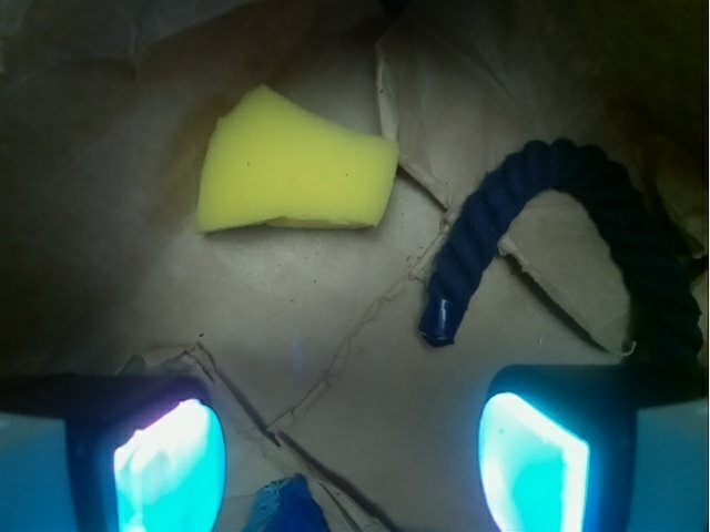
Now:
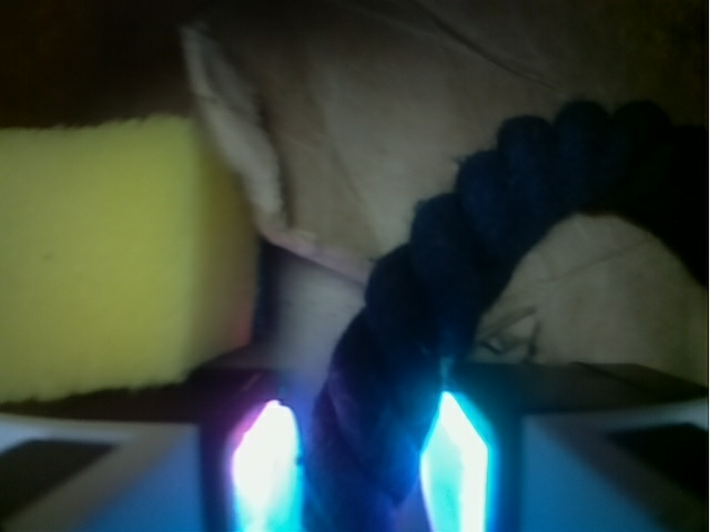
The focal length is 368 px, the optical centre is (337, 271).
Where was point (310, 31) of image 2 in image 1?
[423, 53]
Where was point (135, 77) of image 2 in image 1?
[330, 49]
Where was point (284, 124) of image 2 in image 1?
[401, 99]
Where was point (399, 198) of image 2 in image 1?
[444, 150]
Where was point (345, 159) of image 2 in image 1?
[425, 124]
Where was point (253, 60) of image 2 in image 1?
[393, 61]
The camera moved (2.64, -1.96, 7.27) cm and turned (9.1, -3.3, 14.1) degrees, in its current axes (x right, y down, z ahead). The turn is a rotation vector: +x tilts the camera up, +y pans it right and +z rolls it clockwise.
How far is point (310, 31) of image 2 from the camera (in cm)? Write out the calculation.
Same point in image 1: (423, 53)
Lens distortion: too large to triangulate
Depth by eye ≈ 6.6 cm
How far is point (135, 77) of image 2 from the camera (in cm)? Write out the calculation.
Same point in image 1: (330, 49)
Lens distortion: too large to triangulate
Depth by eye ≈ 6.6 cm
